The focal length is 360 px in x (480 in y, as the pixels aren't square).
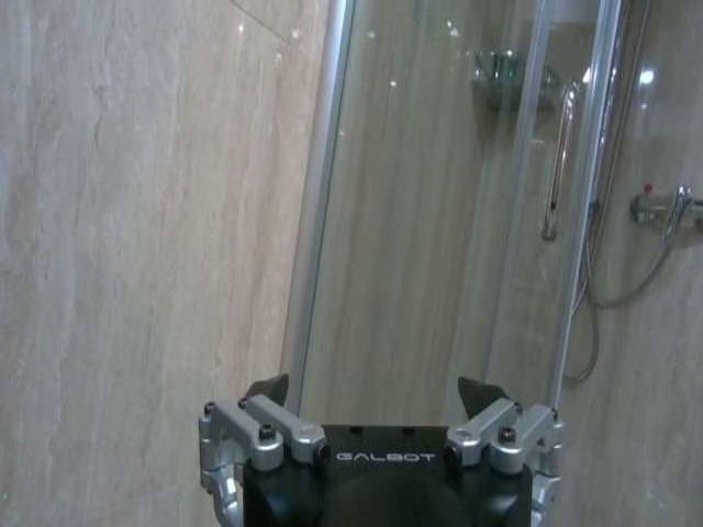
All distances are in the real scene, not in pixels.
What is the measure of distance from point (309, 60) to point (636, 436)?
1.144 metres

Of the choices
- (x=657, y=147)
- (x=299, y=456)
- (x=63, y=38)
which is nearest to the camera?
(x=299, y=456)

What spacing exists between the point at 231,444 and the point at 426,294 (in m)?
0.436

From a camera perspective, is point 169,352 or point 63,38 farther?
point 169,352

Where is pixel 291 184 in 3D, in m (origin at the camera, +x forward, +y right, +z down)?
(0.673, -0.125, -0.116)

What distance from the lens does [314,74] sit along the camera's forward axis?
679 mm

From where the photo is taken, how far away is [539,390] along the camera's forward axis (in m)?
0.474

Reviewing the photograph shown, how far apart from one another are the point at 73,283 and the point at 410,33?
56.8 cm

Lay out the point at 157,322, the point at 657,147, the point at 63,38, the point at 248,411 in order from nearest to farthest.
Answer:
the point at 248,411 → the point at 63,38 → the point at 157,322 → the point at 657,147

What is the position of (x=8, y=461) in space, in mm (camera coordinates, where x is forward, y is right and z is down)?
(424, -415, 172)

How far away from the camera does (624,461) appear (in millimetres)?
1026

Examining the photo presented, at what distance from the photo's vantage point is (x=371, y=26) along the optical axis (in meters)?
0.659

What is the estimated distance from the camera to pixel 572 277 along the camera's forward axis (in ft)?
1.511

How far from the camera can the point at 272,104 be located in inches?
24.38

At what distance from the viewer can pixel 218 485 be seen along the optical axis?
0.154 meters

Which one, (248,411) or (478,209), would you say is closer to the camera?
(248,411)

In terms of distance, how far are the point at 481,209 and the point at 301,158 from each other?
34.3 centimetres

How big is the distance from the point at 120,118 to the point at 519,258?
21.15 inches

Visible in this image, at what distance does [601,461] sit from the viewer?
1.056 m

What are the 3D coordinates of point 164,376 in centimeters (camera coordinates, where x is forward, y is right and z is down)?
(54.5, -29.7, 12.4)

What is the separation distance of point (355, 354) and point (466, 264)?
227 mm

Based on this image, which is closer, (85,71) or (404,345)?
(85,71)

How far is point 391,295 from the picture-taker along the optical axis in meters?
0.597
